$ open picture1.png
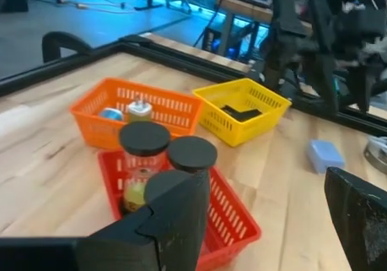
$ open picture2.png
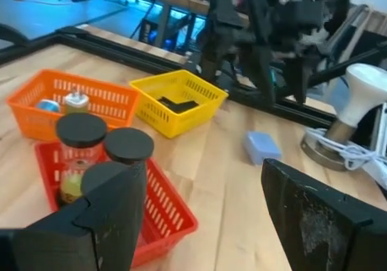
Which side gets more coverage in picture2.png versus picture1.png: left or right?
right

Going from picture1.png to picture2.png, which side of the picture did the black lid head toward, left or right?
left

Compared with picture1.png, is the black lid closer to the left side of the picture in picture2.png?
yes

